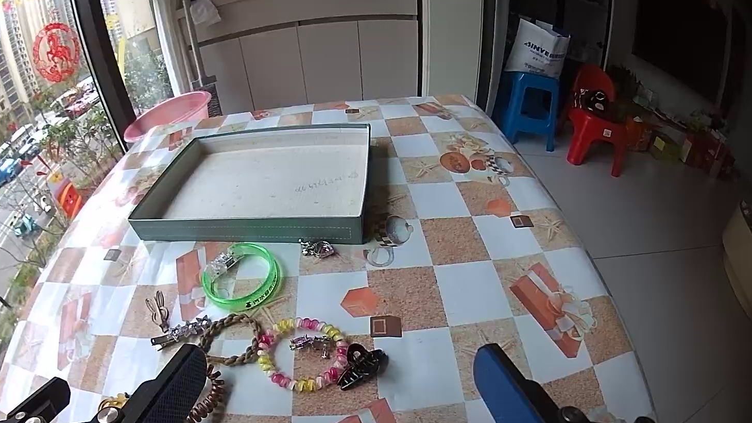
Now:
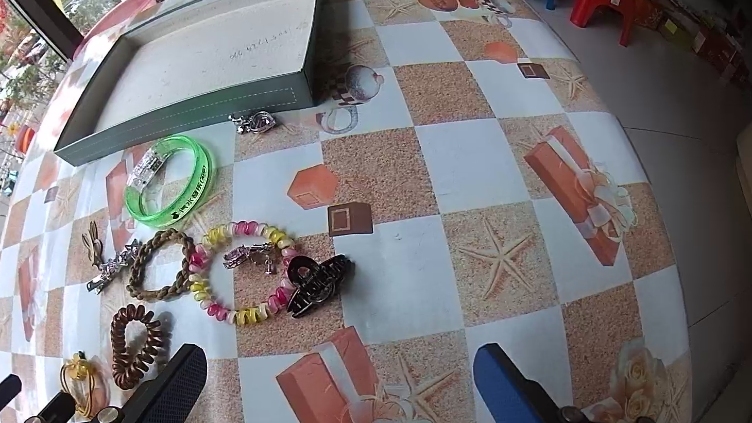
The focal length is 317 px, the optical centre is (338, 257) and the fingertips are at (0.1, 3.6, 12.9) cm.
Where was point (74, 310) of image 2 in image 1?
[127, 358]
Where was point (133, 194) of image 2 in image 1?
[208, 281]
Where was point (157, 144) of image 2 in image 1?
[233, 246]
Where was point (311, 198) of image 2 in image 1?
[358, 309]
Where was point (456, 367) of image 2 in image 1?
out of view
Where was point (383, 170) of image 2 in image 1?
[410, 295]
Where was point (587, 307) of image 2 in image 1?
[556, 387]
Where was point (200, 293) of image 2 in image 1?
[266, 365]
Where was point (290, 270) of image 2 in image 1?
[348, 352]
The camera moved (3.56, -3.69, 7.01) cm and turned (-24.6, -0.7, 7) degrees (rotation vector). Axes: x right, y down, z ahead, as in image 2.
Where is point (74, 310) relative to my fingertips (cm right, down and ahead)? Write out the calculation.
Same point in image 1: (127, 358)
Lens distortion: too large to triangulate
Depth by eye ~ 20.2 cm
Right of the camera ~ -23.1 cm
Down from the camera ~ 4.7 cm
Offset = (right, down, depth) - fingertips = (-23.1, 4.7, 20.2) - (0.1, 3.6, 12.9) = (-23.2, 1.1, 7.3) cm
Between the fingers? no
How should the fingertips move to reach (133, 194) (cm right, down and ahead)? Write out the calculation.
Same point in image 1: (208, 281)
Lens distortion: too large to triangulate
Depth by eye ~ 21.2 cm
Right of the camera ~ -16.5 cm
Down from the camera ~ -5.0 cm
Offset = (right, down, depth) - fingertips = (-16.5, -5.0, 21.2) - (0.1, 3.6, 12.9) = (-16.6, -8.6, 8.3) cm
Between the fingers? no
